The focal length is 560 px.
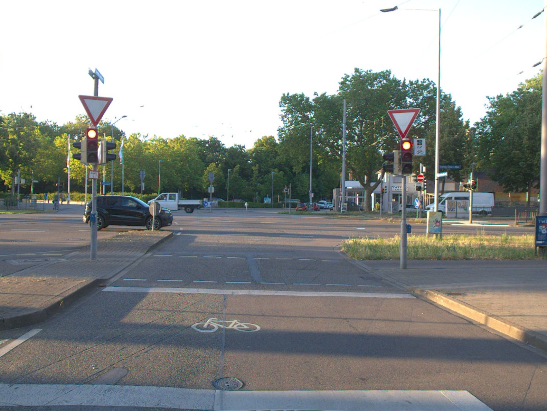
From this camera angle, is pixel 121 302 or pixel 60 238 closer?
pixel 121 302

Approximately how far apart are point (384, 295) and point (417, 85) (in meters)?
63.1

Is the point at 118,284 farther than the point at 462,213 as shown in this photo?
No

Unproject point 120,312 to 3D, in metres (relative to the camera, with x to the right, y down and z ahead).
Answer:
(-2.18, 1.44, 7.87)

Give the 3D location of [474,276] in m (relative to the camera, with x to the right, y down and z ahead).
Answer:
(4.43, 1.49, 12.44)

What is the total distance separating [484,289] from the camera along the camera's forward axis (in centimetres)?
1016

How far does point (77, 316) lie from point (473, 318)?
18.2 ft

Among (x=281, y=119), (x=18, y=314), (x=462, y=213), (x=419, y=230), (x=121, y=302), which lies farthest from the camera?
(x=281, y=119)

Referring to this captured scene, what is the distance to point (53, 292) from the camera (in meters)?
8.50

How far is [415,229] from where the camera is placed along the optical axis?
29987 mm

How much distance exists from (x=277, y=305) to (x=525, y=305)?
3712 mm

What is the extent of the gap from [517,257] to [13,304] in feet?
46.8

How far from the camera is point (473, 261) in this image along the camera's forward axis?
15.8 meters

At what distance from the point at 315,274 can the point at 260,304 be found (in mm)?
4227

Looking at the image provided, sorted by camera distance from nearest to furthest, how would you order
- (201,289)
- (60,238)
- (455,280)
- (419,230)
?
1. (201,289)
2. (455,280)
3. (60,238)
4. (419,230)

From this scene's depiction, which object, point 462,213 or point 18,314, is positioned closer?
point 18,314

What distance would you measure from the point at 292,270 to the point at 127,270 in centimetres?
387

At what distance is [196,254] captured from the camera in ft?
53.0

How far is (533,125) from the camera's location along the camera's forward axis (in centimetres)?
6008

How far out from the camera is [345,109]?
60539mm

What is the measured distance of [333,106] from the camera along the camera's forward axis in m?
68.5

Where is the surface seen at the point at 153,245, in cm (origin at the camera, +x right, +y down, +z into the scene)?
(-377, 119, 1751)

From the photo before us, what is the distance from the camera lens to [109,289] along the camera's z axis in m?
9.71
